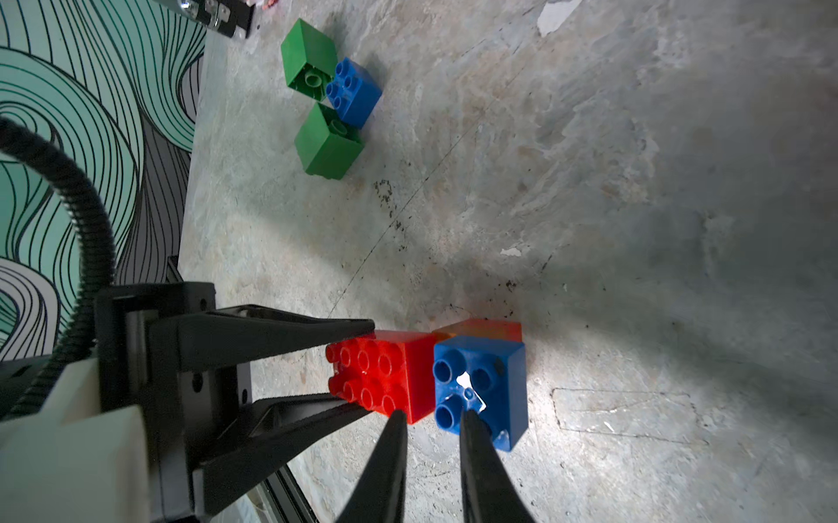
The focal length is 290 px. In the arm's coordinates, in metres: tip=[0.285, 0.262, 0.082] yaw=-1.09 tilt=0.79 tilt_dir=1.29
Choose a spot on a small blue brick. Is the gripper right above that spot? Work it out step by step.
Small blue brick: at (484, 364)
Spot straight below the gripper: (453, 409)
Offset right in the picture ~ 0.011 m
Offset up in the picture ~ 0.018 m
Picture right, in the arm's axes = (cos(yaw), sin(yaw)) = (cos(-1.09), sin(-1.09)) = (0.462, -0.887)
Picture up, in the arm's axes = (-sin(yaw), cos(yaw)) = (0.887, 0.462)
Move = offset right * picture right + offset up * picture up = 0.011 * (0.462, -0.887) + 0.018 * (0.887, 0.462) = (0.021, -0.001) m
Target = tip + move = (0.285, 0.262) + (0.021, -0.001) = (0.306, 0.261) m
Distance to move = sqrt(0.021**2 + (-0.001)**2) = 0.021 m
Lined up (within 0.02 m)? 0.021 >= 0.02, so no
